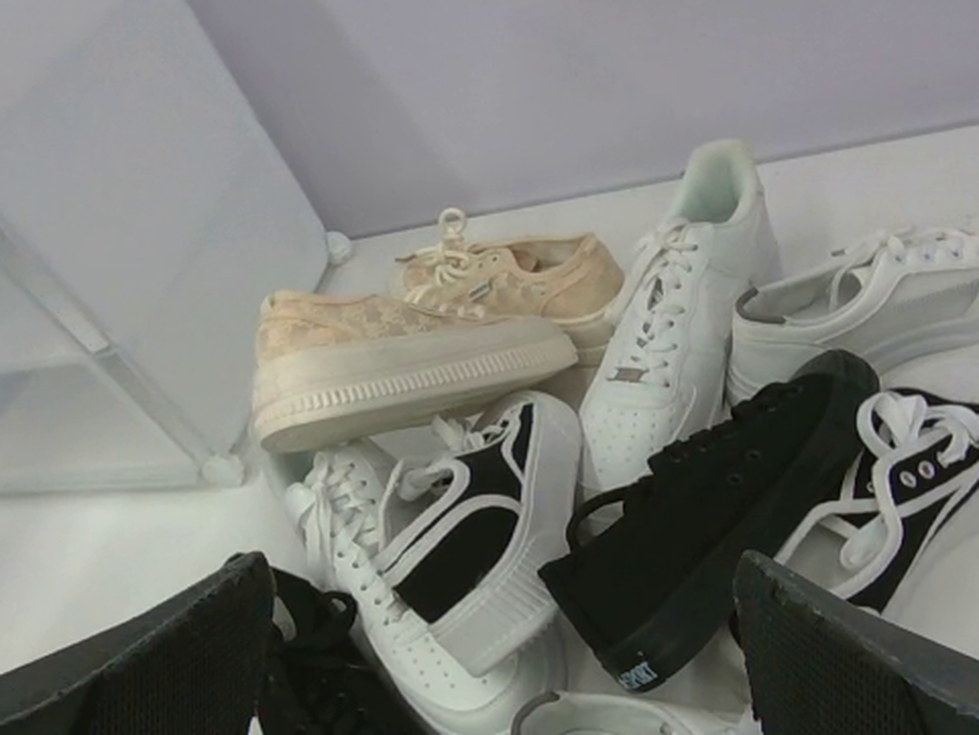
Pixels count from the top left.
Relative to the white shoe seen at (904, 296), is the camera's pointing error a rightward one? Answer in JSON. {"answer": "no"}
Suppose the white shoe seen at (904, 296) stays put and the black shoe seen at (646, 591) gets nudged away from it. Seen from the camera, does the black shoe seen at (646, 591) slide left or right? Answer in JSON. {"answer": "left"}
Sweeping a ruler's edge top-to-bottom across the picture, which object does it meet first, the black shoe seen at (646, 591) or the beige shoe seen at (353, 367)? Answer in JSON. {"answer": "the beige shoe"}
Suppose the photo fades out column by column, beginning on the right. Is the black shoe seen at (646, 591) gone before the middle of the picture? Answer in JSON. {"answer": "yes"}
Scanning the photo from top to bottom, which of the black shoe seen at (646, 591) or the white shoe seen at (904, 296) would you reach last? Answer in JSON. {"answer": "the black shoe"}
